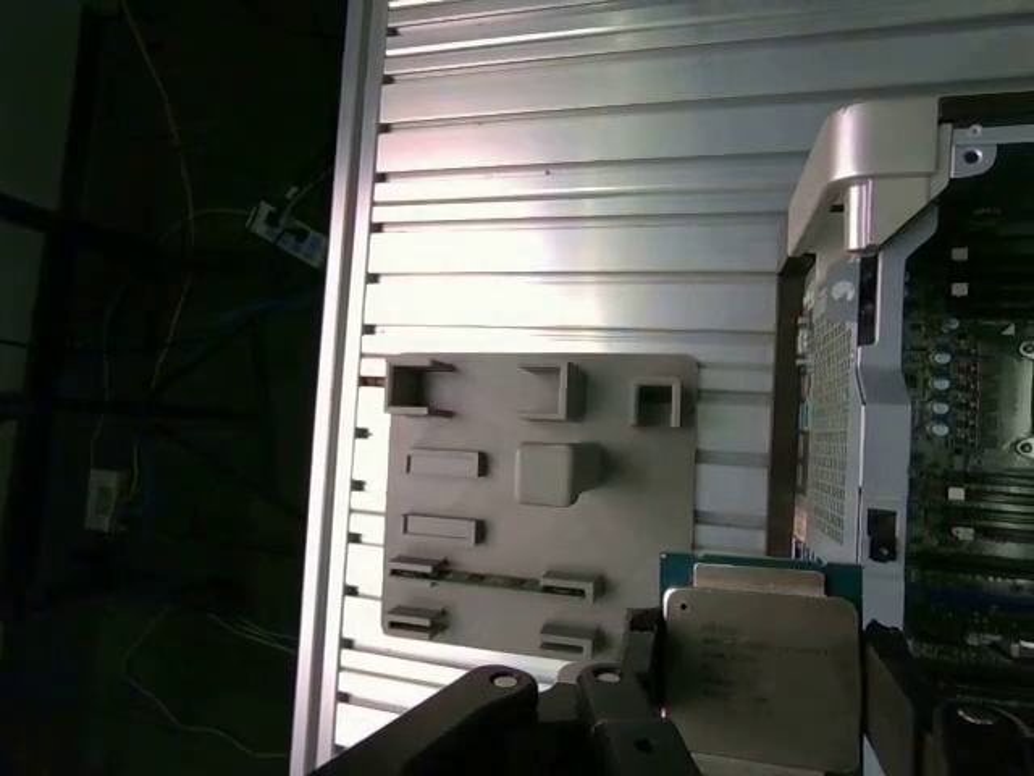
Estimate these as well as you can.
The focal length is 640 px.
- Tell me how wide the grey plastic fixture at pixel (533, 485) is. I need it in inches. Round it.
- 8in.
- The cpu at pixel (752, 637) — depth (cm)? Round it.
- 15cm.
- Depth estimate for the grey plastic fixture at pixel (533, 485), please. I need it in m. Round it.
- 0.29m.
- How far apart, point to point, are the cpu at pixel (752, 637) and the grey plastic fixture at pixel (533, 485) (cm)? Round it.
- 15cm.
